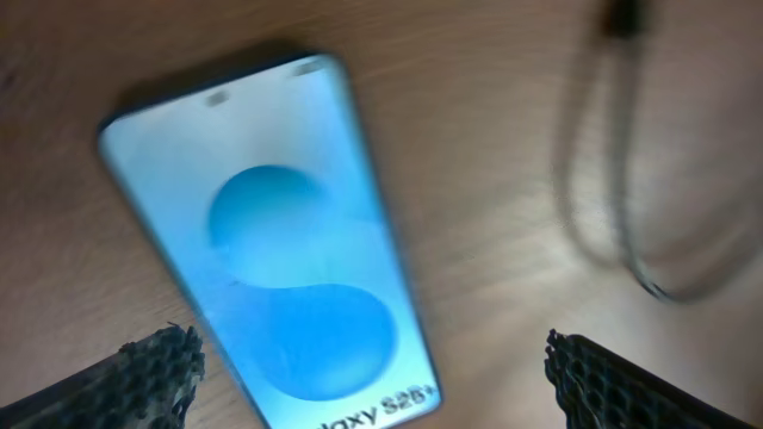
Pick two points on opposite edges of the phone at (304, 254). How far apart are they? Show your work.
Actual span ≈ 7.6 cm
Endpoints: (184, 292), (388, 228)
Apparent span = √((388 − 184)² + (292 − 228)²) = 214 px
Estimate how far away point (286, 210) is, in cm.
13.0
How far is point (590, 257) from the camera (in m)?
0.180
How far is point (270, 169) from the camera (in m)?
0.124
